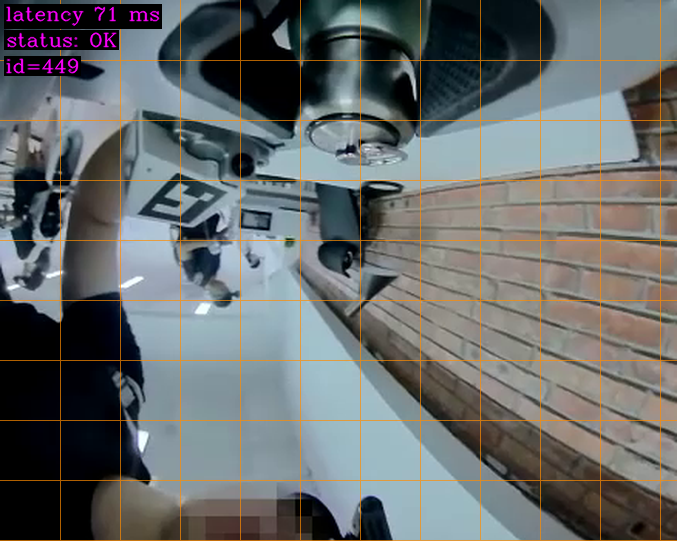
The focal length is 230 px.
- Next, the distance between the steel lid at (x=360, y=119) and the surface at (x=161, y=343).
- 337.3 centimetres.
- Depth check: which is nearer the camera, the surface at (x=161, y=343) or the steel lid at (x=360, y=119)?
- The steel lid at (x=360, y=119).
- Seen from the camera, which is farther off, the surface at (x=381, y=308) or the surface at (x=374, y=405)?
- The surface at (x=381, y=308).
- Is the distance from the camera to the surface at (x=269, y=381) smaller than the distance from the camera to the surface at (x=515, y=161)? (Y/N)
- N.
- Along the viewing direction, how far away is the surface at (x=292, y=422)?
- 226.7 centimetres.
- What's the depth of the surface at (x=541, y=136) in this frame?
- 28.2 centimetres.
